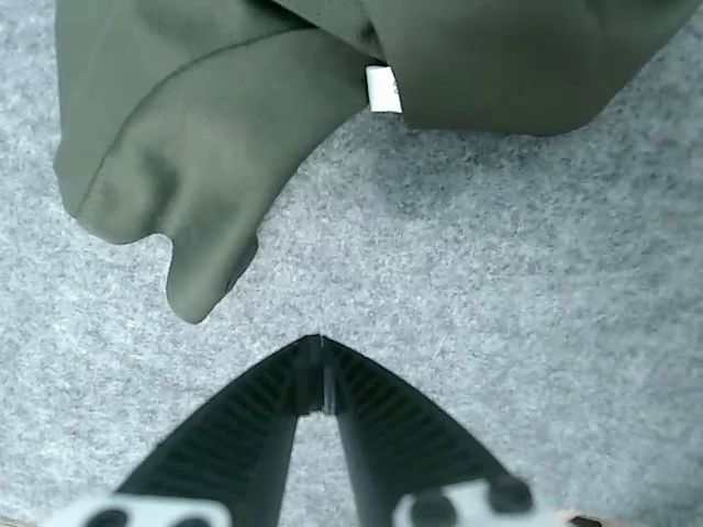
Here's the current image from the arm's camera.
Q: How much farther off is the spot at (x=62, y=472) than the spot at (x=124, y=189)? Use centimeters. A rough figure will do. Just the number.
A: 7
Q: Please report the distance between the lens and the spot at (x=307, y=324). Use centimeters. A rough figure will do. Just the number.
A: 19
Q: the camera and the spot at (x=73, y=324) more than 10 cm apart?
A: yes
